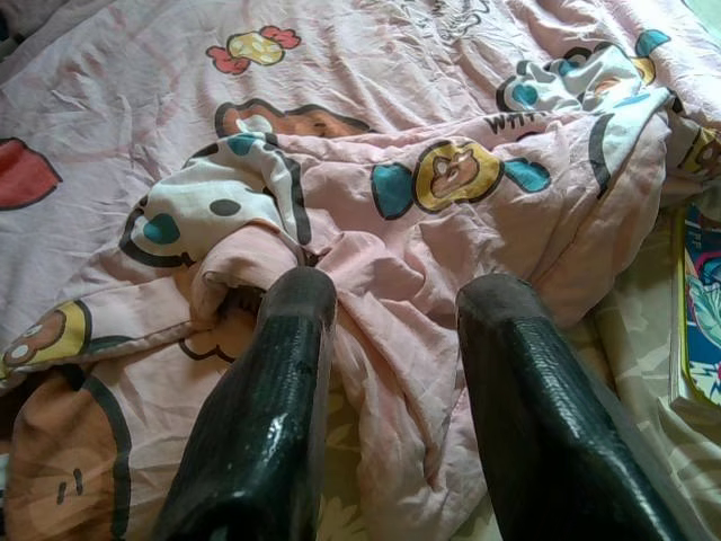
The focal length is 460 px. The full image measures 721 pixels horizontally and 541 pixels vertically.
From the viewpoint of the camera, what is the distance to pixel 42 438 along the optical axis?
24.3 centimetres

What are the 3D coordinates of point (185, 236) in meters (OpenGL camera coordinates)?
(-0.114, 0.021, -0.291)

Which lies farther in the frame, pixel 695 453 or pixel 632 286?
pixel 632 286

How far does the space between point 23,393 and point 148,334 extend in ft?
0.238

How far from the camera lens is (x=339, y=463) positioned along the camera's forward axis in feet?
0.879

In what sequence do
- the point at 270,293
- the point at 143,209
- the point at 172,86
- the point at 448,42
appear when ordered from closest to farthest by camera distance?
the point at 270,293
the point at 143,209
the point at 172,86
the point at 448,42

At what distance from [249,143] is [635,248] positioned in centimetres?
27.1

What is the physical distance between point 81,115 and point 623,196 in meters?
0.419

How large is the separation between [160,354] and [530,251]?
0.243 meters

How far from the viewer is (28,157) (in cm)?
34.7

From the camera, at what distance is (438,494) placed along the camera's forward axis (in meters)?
0.250

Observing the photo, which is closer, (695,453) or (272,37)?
(695,453)

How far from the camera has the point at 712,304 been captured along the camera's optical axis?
345 millimetres

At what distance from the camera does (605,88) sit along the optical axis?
431mm

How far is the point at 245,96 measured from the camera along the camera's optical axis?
16.88 inches

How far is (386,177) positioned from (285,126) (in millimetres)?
143

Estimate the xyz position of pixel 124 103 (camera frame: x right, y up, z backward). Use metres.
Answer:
(-0.208, 0.146, -0.393)

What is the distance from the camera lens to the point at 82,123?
14.64 inches

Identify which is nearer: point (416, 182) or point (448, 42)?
point (416, 182)

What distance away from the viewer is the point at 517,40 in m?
0.511

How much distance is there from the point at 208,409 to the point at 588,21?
23.02 inches

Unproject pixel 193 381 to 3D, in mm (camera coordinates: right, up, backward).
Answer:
(-100, -66, -265)

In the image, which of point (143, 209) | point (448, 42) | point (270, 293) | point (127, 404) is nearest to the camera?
point (270, 293)
